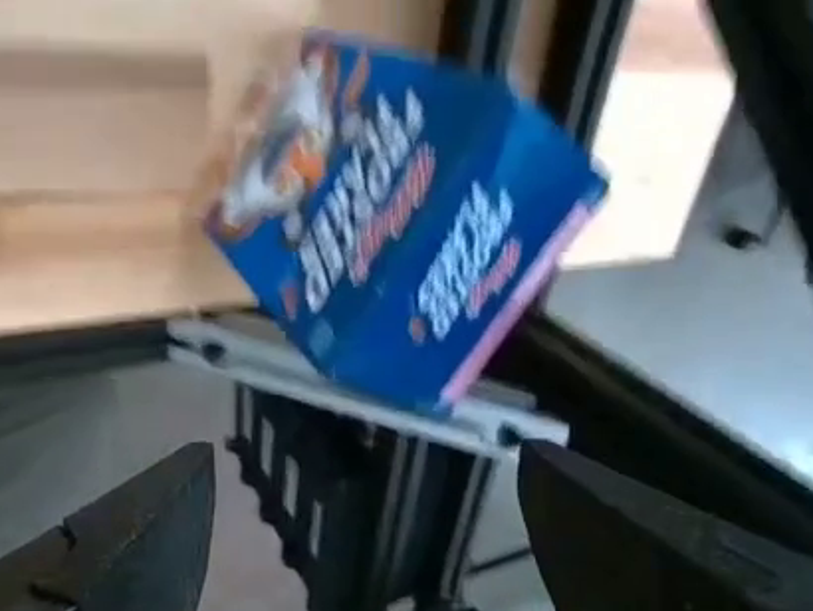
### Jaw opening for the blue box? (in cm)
roughly 7.5 cm

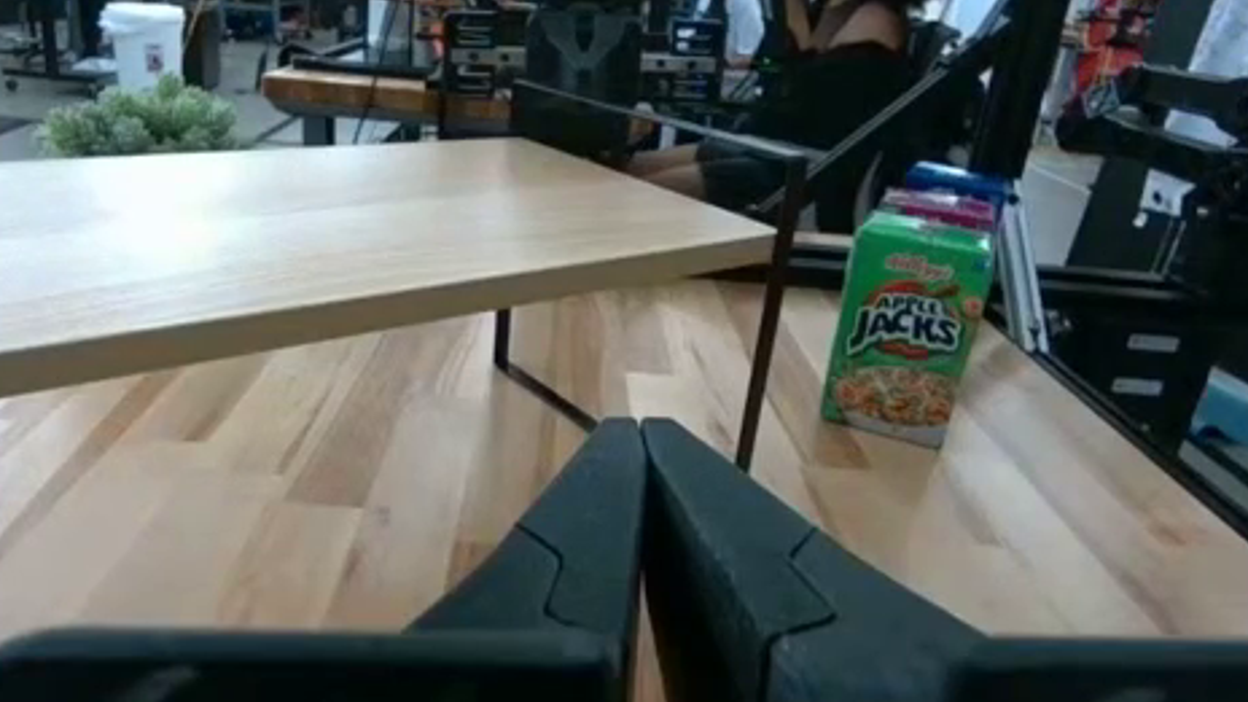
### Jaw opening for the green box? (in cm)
roughly 7.4 cm

